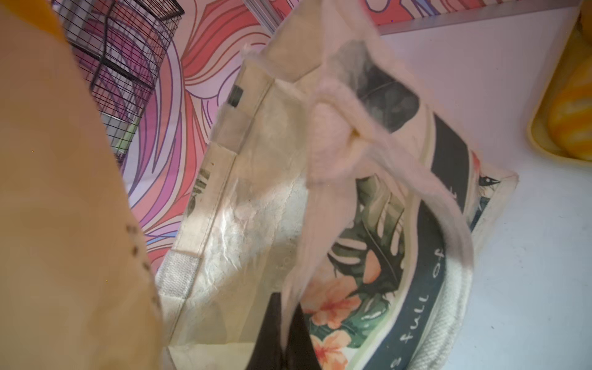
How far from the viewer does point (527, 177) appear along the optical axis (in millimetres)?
224

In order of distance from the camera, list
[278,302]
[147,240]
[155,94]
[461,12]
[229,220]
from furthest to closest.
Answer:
[147,240]
[155,94]
[461,12]
[229,220]
[278,302]

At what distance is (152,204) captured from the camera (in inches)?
19.79

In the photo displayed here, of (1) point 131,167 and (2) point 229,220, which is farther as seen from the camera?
(1) point 131,167

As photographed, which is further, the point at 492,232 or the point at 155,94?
the point at 155,94

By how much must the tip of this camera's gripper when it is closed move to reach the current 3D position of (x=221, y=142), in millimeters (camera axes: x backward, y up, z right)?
(-112, 89, -62)

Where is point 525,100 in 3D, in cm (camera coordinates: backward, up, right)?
(-24.3, 9.3, 28.4)

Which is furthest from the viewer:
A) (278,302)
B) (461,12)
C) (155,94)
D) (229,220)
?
(155,94)

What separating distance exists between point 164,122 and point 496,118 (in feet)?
1.883

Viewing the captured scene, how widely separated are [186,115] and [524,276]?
601mm

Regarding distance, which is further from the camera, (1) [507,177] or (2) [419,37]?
(2) [419,37]

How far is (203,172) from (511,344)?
342 millimetres

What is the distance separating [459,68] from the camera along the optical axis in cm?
29.8

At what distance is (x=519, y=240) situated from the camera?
8.50 inches

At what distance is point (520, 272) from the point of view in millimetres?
210

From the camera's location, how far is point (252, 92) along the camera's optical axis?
194 millimetres

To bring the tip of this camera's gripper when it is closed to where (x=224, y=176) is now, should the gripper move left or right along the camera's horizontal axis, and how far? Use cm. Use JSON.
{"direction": "left", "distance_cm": 6.1}

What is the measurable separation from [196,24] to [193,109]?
16.7 cm

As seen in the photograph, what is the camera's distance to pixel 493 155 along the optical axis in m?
0.246

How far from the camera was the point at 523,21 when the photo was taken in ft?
0.873

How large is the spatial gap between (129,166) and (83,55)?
0.196 meters

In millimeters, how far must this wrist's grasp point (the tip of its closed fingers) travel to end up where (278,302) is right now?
13

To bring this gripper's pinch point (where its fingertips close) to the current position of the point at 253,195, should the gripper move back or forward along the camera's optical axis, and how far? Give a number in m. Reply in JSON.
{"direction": "forward", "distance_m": 0.126}

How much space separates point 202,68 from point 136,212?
1.150 feet

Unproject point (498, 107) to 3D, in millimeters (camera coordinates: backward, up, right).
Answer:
(-257, 90, 267)

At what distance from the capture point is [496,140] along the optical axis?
0.816 feet

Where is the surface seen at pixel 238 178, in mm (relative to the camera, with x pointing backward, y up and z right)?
(-217, 6, -48)
